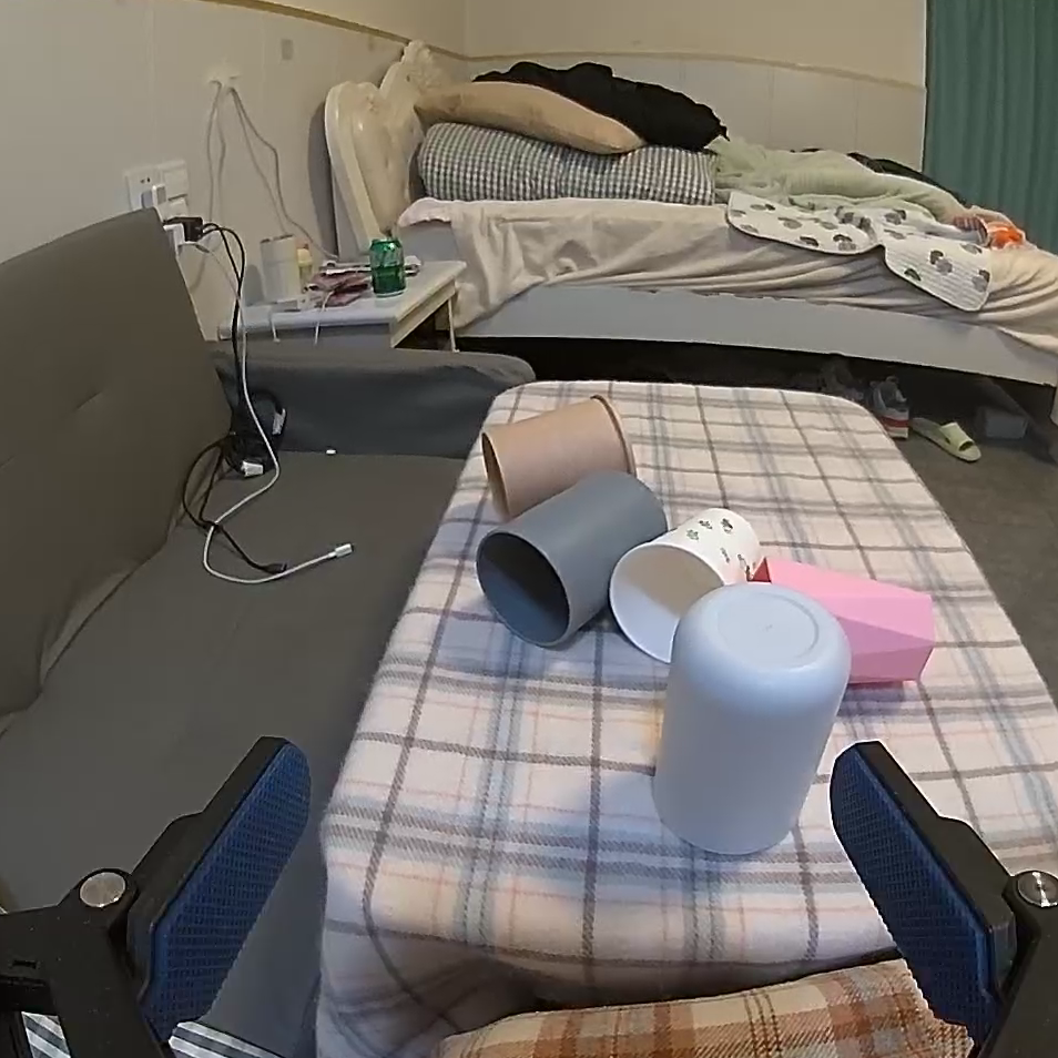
Suppose the image were accidentally flipped top-to-bottom. On which side of centre would the pink faceted cup at column 866, row 619 then be, left or right?
Right.

After spinning the image a half circle, would the pink faceted cup at column 866, row 619 lie left or right of centre?
Left.

Which side of the pale blue-grey cup at column 749, row 719, right or left in the camera view, faces away from the dark grey cup at column 566, row 559?
Right.

In a top-to-bottom list of what's in the photo, would the beige cup at column 553, row 454 be placed ahead of the pale blue-grey cup at column 749, row 719?
Yes.

If a function returns true when its first argument is farther from the camera, does `check(the beige cup at column 553, row 454, the pale blue-grey cup at column 749, row 719)` return true?
Yes.

Seen from the camera, does reaching the pale blue-grey cup at column 749, row 719 from its right put the hand between the dark grey cup at column 566, row 559 and the pale blue-grey cup at column 749, row 719?
No.

